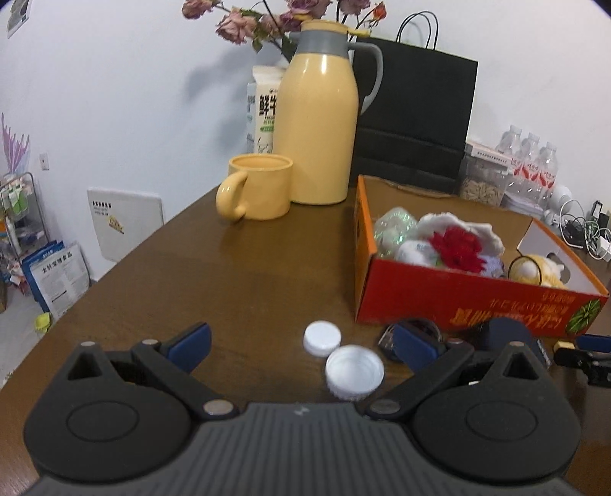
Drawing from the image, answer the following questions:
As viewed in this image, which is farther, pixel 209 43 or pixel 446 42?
pixel 209 43

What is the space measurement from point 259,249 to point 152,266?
131mm

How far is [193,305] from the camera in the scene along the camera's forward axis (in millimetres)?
251

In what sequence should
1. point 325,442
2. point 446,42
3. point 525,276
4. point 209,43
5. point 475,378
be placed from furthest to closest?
point 209,43 > point 446,42 > point 525,276 > point 475,378 > point 325,442

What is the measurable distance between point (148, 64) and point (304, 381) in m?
0.931

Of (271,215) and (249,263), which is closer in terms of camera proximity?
(249,263)

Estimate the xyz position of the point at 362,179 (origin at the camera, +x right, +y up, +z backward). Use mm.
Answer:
(81, 103, -378)

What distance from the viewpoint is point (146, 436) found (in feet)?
0.143

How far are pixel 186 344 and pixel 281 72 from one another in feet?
1.736

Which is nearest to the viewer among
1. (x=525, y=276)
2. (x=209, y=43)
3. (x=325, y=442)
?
(x=325, y=442)

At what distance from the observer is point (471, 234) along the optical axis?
0.238 meters

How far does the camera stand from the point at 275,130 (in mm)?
443

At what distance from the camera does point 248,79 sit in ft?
2.043

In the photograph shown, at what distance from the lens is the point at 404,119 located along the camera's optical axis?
50.4 cm

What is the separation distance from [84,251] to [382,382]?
146.1 cm

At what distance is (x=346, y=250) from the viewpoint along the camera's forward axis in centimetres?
35.9

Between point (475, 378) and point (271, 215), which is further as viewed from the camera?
point (271, 215)

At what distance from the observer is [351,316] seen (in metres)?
0.258

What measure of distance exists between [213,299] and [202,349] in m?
0.142

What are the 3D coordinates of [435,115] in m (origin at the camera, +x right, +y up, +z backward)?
(0.265, 0.278, -0.478)

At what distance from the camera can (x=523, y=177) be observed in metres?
0.532

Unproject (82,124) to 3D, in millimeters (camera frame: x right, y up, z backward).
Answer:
(-855, 501, -769)

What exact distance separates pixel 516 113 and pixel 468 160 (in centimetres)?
25.8
